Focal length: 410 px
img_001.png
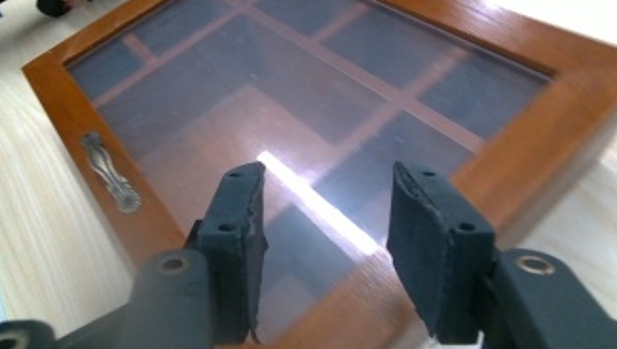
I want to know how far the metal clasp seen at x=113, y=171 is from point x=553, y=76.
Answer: Somewhere around 19.4 centimetres.
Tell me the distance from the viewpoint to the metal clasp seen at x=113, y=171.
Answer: About 18.6 centimetres from the camera.
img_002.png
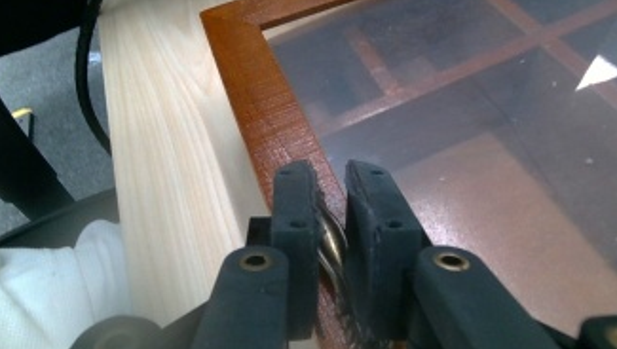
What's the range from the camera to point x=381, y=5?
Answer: Point x=381, y=5 sits about 21.4 centimetres away.
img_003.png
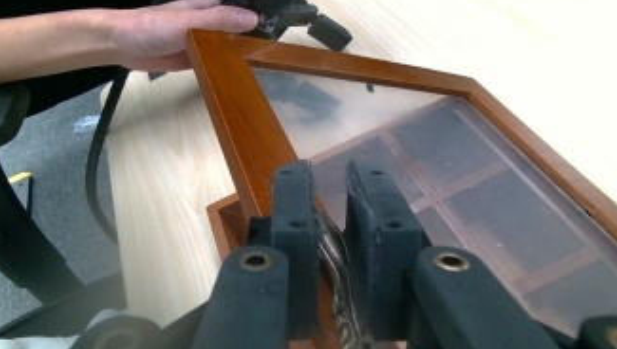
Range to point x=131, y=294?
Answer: Roughly 30.5 centimetres.
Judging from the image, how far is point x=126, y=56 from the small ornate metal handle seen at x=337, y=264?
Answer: Close to 32.8 centimetres.
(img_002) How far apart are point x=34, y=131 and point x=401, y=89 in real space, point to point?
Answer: 151.3 centimetres or so.
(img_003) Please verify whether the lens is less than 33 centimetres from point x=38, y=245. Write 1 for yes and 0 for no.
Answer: 0
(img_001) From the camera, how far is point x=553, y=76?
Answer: Approximately 17.1 centimetres.
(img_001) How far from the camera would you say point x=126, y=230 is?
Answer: Its depth is about 16.7 centimetres.
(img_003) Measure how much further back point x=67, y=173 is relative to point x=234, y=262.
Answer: My estimate is 136.6 centimetres.
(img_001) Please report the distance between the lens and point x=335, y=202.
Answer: It's roughly 16.4 centimetres from the lens.
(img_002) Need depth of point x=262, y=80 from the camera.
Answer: Roughly 18.2 centimetres from the viewpoint.
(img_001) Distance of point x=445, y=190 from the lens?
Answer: I'd estimate 8.8 centimetres.
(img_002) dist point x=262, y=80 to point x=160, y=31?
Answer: roughly 18.4 centimetres
